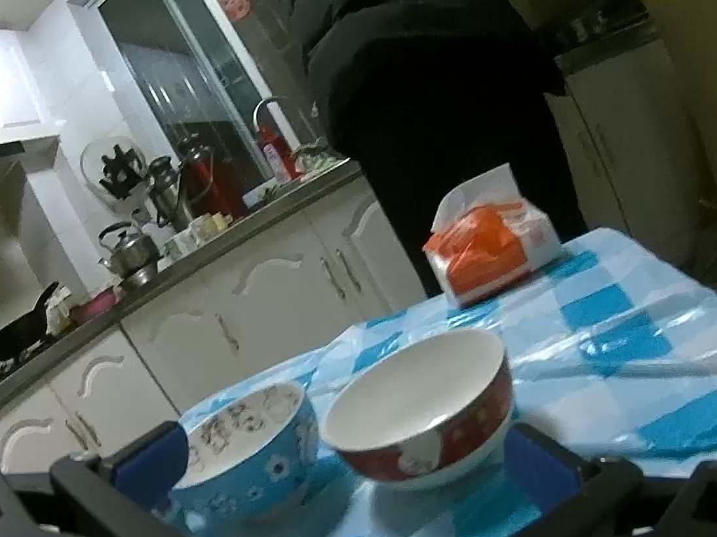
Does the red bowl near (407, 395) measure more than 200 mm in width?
no
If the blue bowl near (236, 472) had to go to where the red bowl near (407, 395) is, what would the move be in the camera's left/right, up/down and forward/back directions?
94 mm right, 40 mm up, 22 mm forward
